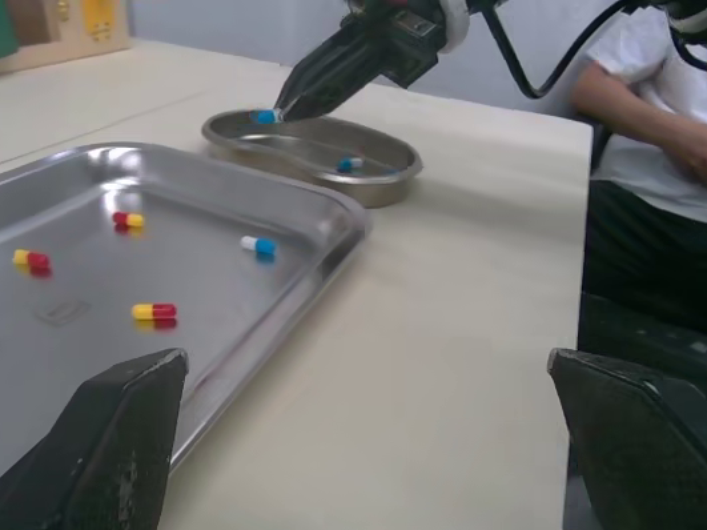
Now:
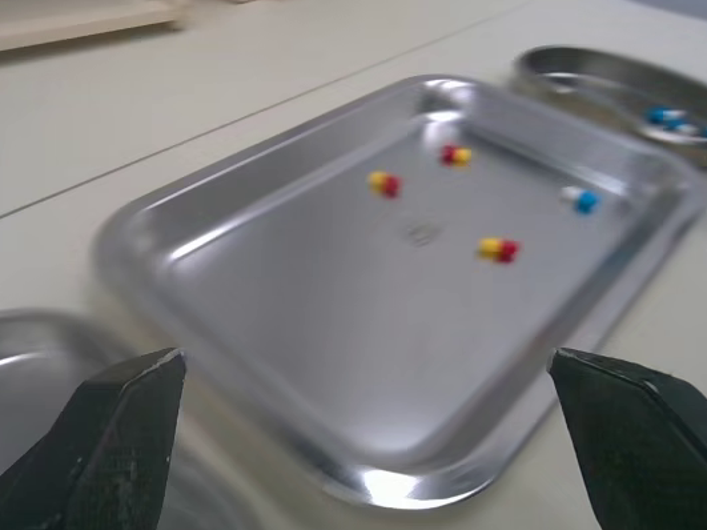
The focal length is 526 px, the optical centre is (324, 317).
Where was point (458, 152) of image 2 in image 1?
[131, 218]
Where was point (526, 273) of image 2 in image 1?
[189, 333]
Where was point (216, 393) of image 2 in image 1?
out of view
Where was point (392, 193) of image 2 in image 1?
[41, 272]
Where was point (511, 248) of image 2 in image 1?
[168, 309]
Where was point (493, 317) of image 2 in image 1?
hidden
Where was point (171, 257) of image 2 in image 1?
out of view
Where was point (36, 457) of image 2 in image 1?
on the gripper
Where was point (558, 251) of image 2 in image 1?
[227, 303]
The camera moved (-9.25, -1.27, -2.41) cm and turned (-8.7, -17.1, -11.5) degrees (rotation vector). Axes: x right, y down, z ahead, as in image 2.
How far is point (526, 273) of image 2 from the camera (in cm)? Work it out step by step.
In image 1: (189, 333)
Lens distortion: small
With the camera's turn undone = (189, 333) rotated by (8.7, 17.1, 11.5) degrees = (355, 242)
Disparity in x = 355 - 526 = -171 px
Pixels from centre = 355 - 324 = 31 px
Depth = (focal length * move right - pixels from centre * move ahead) / disparity = (526 * (-9.25) - 31 * (-2.41)) / (-171) = (-4865.5 - (-74.71)) / (-171) = -4790.79 / (-171) = 28.0 cm
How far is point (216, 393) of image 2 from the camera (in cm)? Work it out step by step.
In image 1: out of view, so can't triangulate
Estimated depth ~ 18.3 cm
